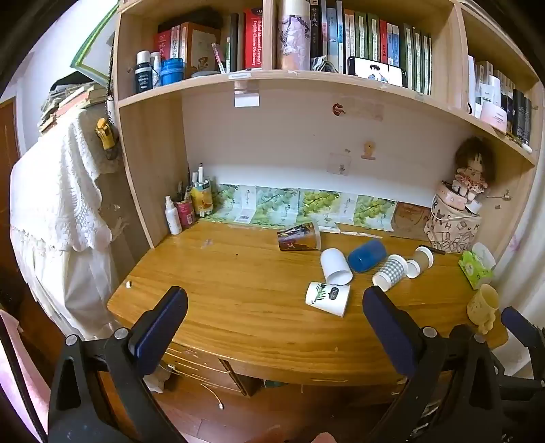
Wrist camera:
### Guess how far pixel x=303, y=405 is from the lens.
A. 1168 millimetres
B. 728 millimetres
B

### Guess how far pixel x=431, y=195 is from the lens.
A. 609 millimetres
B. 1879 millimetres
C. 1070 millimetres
A

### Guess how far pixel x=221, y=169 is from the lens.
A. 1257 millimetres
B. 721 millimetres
B

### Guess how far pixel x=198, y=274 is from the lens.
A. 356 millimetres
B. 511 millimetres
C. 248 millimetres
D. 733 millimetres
B

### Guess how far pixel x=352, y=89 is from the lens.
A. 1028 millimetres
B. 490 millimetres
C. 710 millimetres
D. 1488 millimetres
B

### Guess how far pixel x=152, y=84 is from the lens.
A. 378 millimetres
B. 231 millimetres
A

